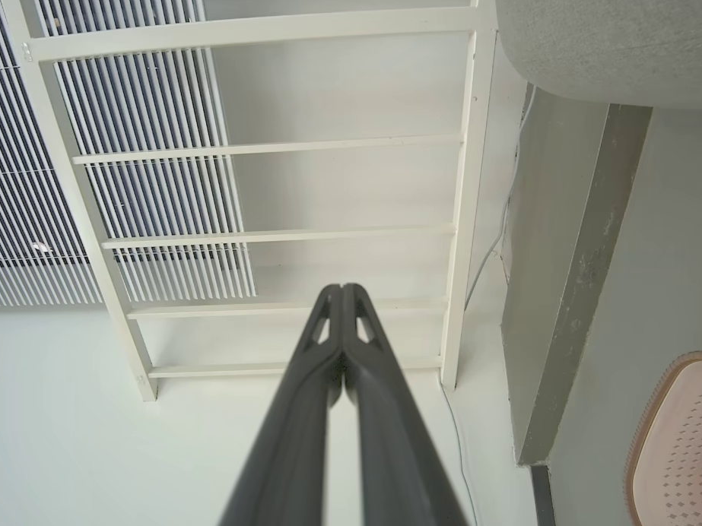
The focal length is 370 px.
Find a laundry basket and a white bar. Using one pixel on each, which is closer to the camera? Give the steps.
Laundry basket: at (678, 454), depth ~ 43.0 cm
White bar: at (455, 18), depth ~ 64.1 cm
Depths: 43.0 < 64.1
Closer: laundry basket
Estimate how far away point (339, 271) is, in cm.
112.1
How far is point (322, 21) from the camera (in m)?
0.655
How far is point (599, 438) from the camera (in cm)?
72.3
